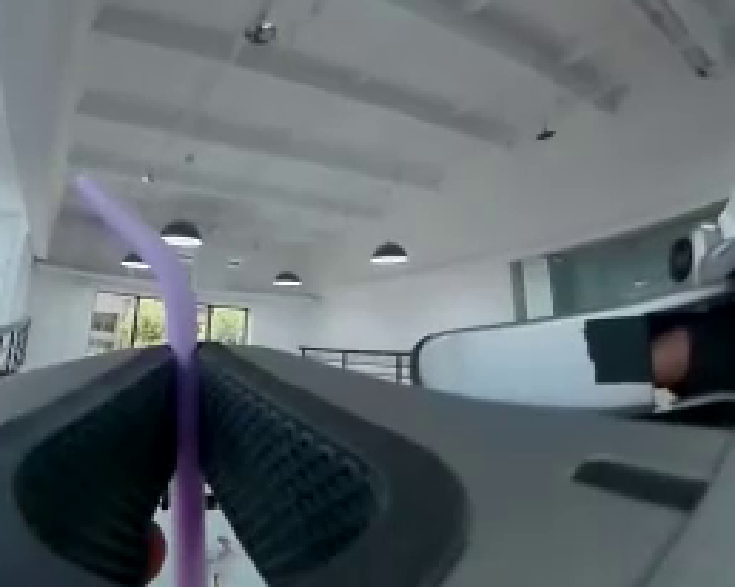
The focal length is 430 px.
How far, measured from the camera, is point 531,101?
5266 millimetres

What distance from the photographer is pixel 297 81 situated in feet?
13.09

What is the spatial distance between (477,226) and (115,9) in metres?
5.85

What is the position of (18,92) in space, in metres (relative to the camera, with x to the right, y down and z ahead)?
(-1.547, -0.851, 1.352)

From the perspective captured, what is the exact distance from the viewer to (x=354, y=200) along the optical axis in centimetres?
753.1

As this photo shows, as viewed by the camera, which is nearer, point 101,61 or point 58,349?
point 101,61

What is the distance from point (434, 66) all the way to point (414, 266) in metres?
3.70

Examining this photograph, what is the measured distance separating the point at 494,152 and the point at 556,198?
1177 millimetres

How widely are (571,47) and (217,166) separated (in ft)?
15.62

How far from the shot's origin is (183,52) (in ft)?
10.53

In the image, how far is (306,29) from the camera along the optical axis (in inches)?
135.13

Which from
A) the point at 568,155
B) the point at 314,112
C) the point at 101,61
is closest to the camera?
the point at 101,61

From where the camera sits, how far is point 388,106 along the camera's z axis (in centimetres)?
470.8

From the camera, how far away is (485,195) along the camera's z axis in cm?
685.0

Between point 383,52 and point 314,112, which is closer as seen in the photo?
point 383,52

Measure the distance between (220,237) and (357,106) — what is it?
145.02 inches

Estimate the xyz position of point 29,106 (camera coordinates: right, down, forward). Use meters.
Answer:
(-1.610, -0.847, 1.506)

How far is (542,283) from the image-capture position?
287.57 inches

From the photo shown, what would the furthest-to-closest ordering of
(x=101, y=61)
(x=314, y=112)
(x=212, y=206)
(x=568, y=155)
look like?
(x=212, y=206) → (x=568, y=155) → (x=314, y=112) → (x=101, y=61)

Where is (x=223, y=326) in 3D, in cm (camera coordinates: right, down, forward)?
(-236.9, 63.9, 727.9)

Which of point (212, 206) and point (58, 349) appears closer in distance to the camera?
point (58, 349)

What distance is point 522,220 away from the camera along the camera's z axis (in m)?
6.53

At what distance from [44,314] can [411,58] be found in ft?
20.52
